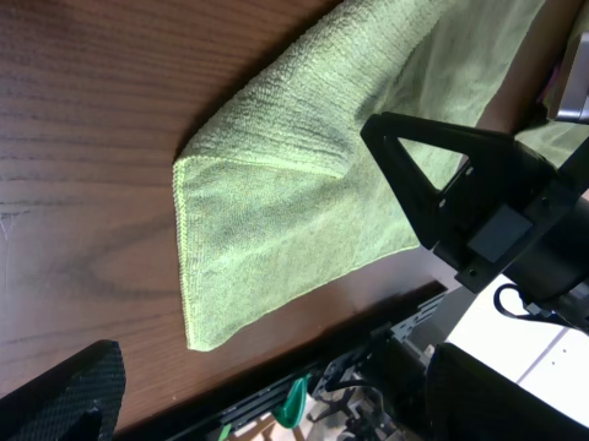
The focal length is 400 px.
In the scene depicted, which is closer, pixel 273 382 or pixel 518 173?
pixel 518 173

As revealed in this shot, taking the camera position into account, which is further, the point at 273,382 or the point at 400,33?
the point at 273,382

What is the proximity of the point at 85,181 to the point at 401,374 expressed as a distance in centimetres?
41.3

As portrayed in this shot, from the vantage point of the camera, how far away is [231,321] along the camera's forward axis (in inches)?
11.64

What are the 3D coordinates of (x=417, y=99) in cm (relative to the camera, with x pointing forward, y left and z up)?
(28.1, -8.5, 8.4)

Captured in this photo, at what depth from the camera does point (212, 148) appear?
18.7 cm

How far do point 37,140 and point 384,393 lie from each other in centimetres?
44.4

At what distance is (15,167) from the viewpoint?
13.8 centimetres

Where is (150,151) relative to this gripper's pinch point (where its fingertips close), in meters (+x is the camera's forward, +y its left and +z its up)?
(0.077, 0.057, 0.064)

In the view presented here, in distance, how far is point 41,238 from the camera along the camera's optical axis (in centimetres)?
16.0

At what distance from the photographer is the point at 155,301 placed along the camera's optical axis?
0.754ft

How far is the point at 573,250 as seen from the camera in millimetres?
199

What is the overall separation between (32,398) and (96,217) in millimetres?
123

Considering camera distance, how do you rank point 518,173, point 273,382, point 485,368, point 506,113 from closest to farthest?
point 485,368
point 518,173
point 273,382
point 506,113

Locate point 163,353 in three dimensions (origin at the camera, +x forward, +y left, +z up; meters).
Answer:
(0.265, 0.089, -0.091)

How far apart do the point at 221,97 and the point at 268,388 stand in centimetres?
28.7

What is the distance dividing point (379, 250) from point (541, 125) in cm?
23.8

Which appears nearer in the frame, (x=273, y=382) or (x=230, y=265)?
(x=230, y=265)

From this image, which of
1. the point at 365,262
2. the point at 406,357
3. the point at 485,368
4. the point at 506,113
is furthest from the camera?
the point at 406,357

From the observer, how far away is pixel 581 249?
7.82 inches

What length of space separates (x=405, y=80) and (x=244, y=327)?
216mm

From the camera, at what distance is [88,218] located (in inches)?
6.70

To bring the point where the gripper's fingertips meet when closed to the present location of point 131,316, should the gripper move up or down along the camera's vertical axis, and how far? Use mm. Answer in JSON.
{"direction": "down", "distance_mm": 22}

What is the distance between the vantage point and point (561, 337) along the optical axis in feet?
9.319

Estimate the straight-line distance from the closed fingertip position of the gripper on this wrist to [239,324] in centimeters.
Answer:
22.2

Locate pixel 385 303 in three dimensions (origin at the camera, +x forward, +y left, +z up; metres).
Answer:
(0.533, -0.120, -0.109)

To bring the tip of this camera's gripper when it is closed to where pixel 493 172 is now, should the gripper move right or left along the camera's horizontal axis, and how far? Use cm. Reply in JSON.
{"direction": "right", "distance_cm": 10.3}
